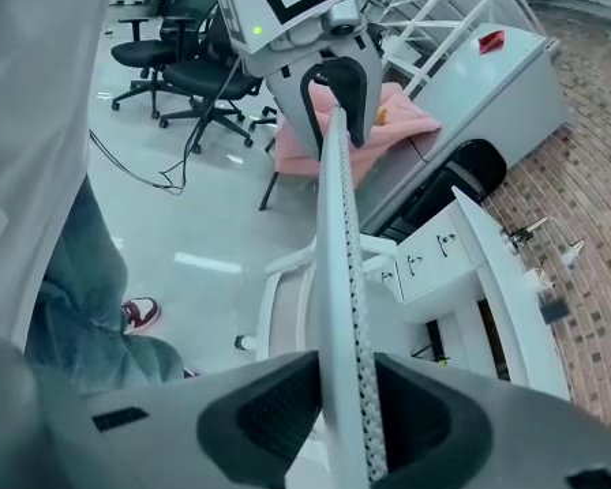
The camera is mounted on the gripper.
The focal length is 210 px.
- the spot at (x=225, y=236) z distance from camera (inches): 40.5
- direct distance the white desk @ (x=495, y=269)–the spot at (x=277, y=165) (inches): 42.7
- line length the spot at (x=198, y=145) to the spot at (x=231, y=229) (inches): 25.6
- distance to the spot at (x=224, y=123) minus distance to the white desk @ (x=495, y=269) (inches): 34.5
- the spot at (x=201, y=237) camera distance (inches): 38.4
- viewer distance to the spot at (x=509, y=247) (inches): 26.6
